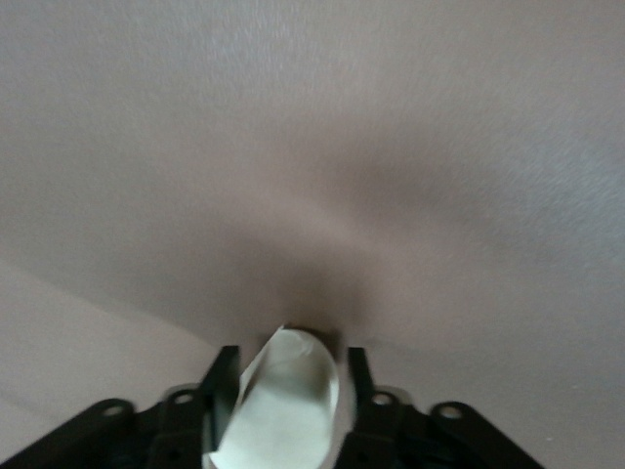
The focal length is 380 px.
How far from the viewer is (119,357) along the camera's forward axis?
18.3cm

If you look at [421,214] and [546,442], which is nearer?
[421,214]

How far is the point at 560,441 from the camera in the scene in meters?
0.165

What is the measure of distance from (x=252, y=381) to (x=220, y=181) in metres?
0.077

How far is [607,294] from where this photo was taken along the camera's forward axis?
14.0cm

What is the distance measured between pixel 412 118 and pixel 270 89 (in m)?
0.050

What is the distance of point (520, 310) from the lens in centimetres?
14.7

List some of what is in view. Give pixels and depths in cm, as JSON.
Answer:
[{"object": "bun", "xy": [288, 401], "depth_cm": 13.4}]

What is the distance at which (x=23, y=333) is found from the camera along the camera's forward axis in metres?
0.186

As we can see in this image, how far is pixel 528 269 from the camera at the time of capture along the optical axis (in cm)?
14.1

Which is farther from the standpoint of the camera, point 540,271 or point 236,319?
point 236,319

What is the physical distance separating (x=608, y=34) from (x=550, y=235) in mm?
64

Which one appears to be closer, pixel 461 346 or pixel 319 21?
pixel 319 21

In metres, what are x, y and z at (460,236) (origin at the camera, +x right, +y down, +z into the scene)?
(0.054, -0.001, 0.140)

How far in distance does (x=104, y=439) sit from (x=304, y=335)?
0.077m

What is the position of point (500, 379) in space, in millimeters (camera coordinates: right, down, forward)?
(78, 60, 159)

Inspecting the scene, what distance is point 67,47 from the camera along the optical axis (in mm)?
135

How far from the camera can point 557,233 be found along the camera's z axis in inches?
5.31
